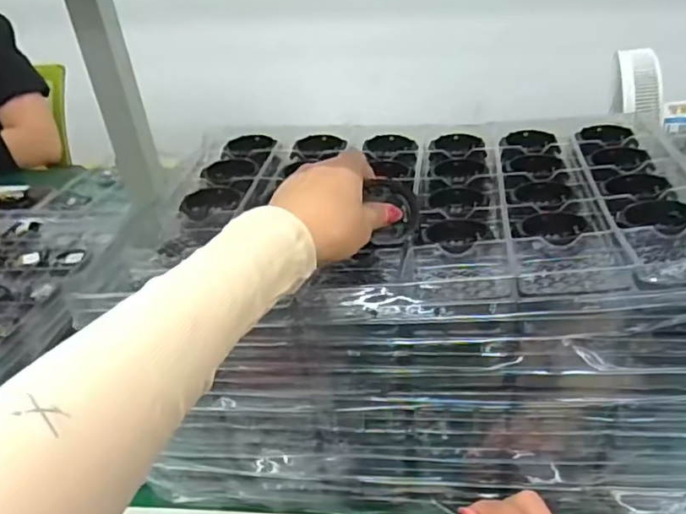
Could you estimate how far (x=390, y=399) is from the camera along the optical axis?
0.402 m

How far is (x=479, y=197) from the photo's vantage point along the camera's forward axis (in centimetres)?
48.4

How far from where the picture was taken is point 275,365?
40.3 cm

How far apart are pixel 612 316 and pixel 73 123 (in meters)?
1.569

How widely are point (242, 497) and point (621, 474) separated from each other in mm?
292

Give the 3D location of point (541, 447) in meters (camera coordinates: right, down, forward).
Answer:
(0.146, 0.140, 0.414)

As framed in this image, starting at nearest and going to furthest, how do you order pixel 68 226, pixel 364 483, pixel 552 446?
pixel 552 446 < pixel 364 483 < pixel 68 226

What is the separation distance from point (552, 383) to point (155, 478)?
0.325 m

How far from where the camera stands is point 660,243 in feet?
1.216

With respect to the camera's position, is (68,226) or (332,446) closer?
(332,446)

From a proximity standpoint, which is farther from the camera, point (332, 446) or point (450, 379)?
point (332, 446)

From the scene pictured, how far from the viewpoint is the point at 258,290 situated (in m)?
0.286

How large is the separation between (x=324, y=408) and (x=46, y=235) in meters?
0.610

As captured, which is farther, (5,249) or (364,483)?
(5,249)

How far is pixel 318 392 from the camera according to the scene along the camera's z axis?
41.3 centimetres

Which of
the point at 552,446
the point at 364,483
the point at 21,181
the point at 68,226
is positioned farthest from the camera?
the point at 21,181

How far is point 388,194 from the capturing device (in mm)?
426

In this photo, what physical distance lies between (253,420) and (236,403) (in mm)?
20

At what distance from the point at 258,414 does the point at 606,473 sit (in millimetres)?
258

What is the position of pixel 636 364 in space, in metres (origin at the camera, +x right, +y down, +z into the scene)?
(0.190, 0.069, 0.363)

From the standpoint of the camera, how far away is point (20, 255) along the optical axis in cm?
80.6

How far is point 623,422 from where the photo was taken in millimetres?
381

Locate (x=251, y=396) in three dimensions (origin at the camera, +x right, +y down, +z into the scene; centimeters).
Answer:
(-6.3, 9.8, 41.4)
